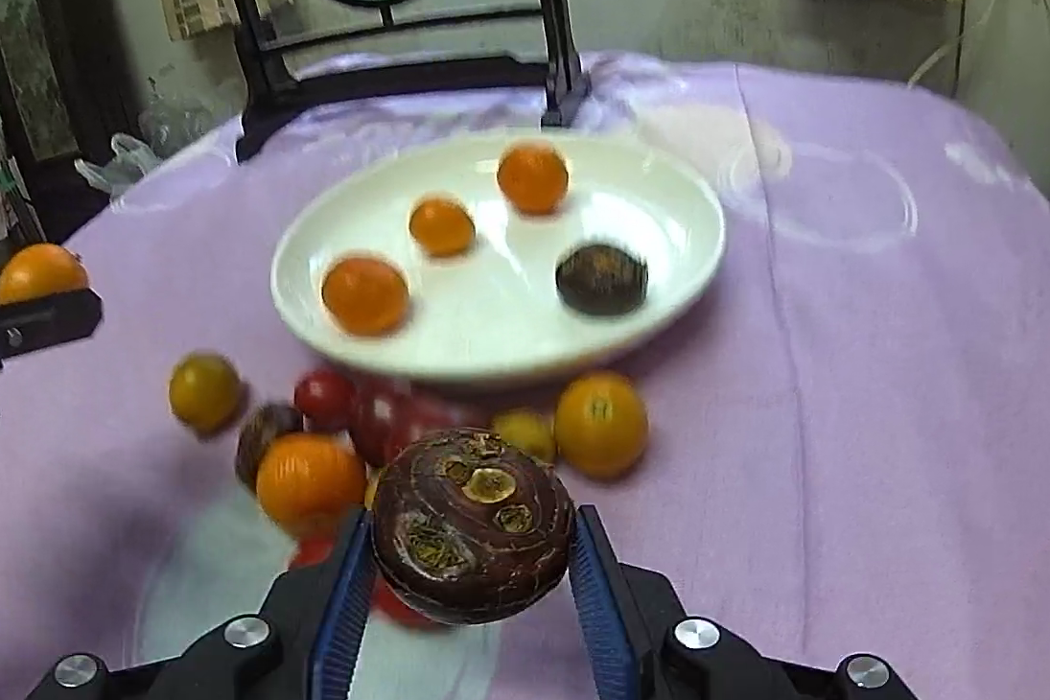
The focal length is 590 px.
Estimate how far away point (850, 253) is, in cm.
29.5
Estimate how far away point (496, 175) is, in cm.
36.7
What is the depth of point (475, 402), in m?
0.270
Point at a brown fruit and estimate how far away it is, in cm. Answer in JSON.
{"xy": [476, 525], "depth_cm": 10.6}
